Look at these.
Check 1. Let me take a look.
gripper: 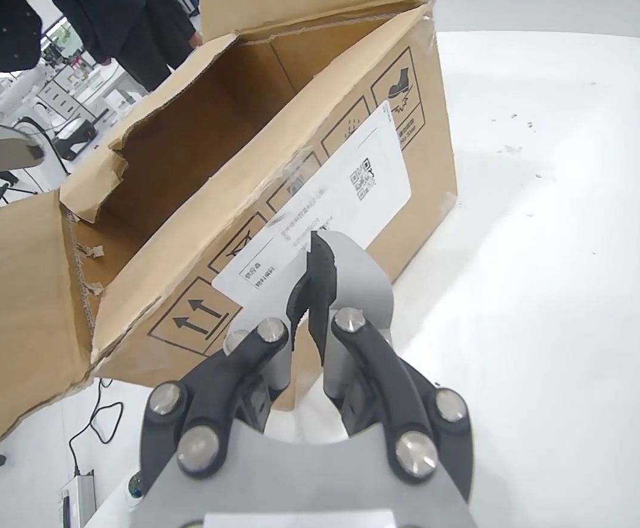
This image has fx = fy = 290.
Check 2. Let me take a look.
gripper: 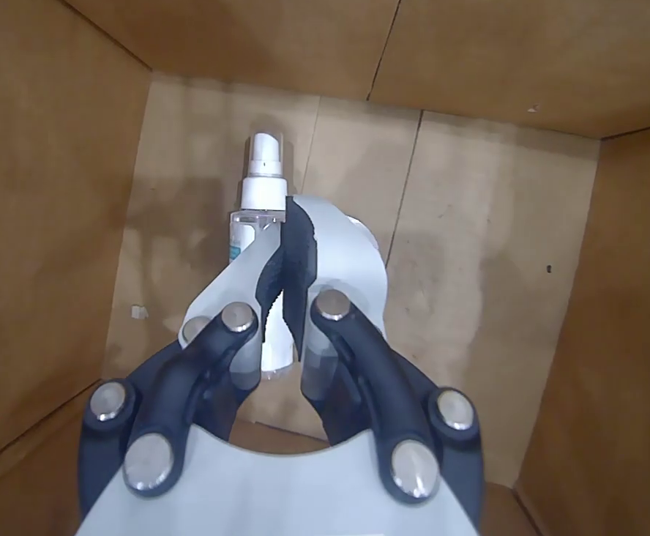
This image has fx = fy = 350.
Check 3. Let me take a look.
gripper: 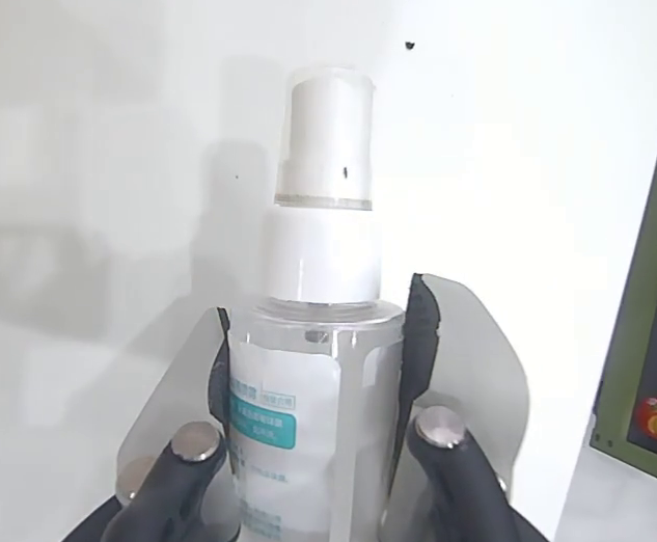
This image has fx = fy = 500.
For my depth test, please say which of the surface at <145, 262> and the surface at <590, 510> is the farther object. the surface at <590, 510>
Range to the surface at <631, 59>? roughly 0.182 m
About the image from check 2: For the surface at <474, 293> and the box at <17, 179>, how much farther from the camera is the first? roughly 0.098 m
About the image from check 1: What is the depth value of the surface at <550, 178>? roughly 0.228 m
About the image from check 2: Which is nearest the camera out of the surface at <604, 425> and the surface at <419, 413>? the surface at <419, 413>
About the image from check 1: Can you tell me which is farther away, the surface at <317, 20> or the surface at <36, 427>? the surface at <36, 427>
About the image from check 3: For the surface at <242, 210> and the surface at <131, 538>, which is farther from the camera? the surface at <242, 210>
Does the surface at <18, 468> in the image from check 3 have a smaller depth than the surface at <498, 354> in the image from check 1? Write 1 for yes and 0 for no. 1
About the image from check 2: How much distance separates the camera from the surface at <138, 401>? roughly 0.070 m
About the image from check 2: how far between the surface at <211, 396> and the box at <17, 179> roughly 0.135 m
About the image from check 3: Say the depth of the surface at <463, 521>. roughly 0.070 m
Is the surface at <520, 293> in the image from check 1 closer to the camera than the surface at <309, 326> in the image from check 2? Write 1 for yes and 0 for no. 0
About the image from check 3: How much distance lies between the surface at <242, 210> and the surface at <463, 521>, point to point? roughly 0.115 m
